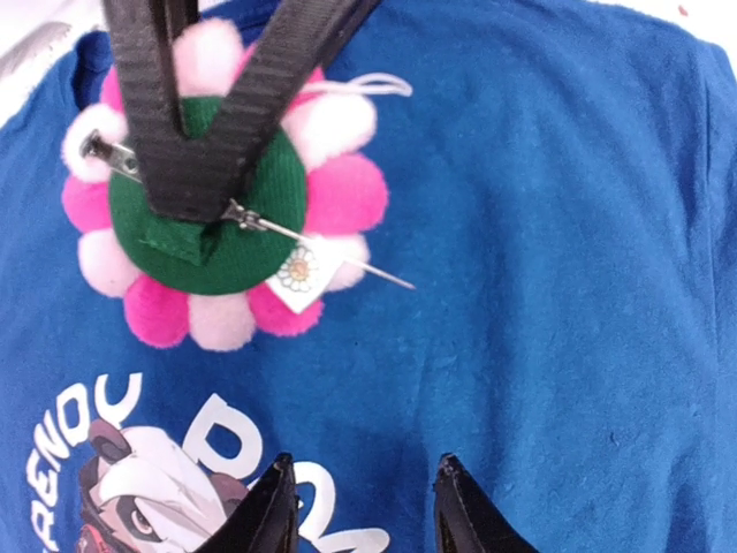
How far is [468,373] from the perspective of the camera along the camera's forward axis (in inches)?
4.23

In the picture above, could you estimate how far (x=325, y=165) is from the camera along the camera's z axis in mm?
73

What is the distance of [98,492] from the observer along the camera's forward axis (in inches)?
5.07

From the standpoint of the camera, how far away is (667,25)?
10.3 centimetres

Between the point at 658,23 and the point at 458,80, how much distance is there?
9.4cm

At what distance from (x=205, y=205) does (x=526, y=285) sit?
0.285 ft

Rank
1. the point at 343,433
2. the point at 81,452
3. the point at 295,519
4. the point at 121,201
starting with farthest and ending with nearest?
the point at 81,452 > the point at 343,433 > the point at 295,519 > the point at 121,201

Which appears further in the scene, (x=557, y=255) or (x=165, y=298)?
(x=557, y=255)

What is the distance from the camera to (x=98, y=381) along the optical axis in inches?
5.27

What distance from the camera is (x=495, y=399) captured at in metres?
0.104

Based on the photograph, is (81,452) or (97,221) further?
(81,452)

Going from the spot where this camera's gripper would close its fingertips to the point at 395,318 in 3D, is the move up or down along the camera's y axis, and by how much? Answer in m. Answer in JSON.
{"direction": "up", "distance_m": 0.038}

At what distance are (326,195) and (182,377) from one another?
0.305 feet

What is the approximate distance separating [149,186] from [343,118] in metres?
0.038

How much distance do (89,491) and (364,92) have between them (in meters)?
0.205

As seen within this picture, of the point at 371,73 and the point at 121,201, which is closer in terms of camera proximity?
the point at 121,201

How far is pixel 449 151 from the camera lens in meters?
0.115

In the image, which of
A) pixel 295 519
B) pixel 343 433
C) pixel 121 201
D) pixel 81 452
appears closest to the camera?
pixel 121 201

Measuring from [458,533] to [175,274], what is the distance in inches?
3.16

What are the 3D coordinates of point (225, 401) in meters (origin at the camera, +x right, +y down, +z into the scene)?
(-0.047, 0.044, 0.121)

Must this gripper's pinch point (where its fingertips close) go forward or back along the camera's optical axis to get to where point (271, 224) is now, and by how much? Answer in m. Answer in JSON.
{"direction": "back", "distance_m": 0.021}

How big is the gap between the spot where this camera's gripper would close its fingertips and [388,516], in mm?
29

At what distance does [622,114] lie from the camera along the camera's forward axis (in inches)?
4.14

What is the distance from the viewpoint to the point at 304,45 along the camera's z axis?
5.5 cm

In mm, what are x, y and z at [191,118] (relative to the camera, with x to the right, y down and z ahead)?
(-32, -28, 64)

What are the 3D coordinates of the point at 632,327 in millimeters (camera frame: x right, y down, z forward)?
(80, 17, 98)

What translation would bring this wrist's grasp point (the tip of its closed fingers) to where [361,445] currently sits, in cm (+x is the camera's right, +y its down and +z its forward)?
(-0.1, 0.0, 1.8)
